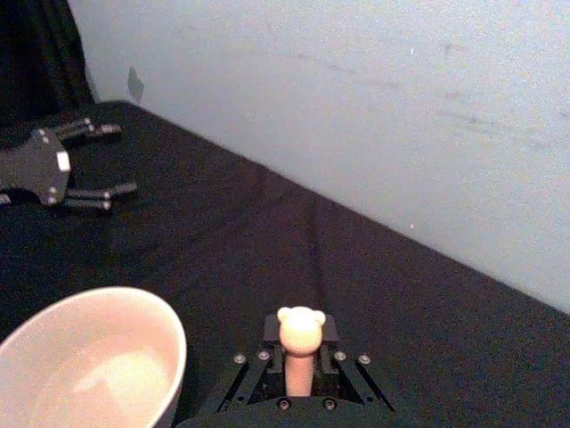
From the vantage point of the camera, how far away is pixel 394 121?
387mm

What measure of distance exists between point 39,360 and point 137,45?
58.4 centimetres

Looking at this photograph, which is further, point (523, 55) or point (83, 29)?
point (83, 29)

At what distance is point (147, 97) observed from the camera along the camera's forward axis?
2.356ft

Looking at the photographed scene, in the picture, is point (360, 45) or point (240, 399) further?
point (360, 45)

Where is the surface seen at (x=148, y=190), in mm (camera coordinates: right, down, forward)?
(-198, -35, 514)

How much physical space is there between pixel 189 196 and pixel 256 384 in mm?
408

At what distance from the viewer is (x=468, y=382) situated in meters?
0.30

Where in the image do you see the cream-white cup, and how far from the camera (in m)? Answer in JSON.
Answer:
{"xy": [90, 365], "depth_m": 0.285}

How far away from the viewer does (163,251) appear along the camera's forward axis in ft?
1.36

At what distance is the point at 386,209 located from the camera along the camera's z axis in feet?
1.47

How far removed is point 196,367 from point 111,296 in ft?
0.32

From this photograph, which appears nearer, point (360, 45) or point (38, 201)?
point (38, 201)

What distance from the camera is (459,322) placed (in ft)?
1.12

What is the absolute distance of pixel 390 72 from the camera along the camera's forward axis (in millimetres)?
364

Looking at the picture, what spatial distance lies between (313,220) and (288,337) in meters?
0.32

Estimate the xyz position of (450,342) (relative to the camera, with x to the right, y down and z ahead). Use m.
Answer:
(0.156, 0.120, 0.325)

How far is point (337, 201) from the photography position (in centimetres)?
49.9
